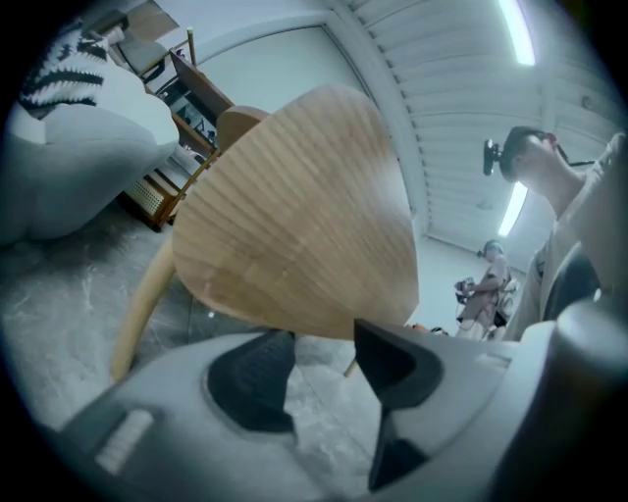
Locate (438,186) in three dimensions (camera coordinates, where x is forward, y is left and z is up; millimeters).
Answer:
(2299, -2204, 1157)

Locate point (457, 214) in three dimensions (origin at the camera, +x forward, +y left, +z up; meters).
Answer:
(2.398, -2.787, 0.681)

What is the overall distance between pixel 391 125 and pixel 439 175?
1265mm

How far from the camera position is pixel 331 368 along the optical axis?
1.900 feet

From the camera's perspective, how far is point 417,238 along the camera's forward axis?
3243 mm

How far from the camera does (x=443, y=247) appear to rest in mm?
3010

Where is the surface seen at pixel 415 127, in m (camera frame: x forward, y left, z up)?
(1.717, -1.453, 1.875)

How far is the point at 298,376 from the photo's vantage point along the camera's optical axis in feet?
1.337

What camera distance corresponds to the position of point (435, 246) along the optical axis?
3.142 meters

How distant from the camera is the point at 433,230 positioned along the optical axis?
3264 millimetres

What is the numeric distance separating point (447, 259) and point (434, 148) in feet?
7.849

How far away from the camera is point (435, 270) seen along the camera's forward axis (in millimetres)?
2860

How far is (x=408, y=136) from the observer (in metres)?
1.796

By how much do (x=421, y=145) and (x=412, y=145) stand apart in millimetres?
184

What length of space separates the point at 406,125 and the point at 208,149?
100.52 inches

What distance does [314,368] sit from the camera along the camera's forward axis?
51.0cm
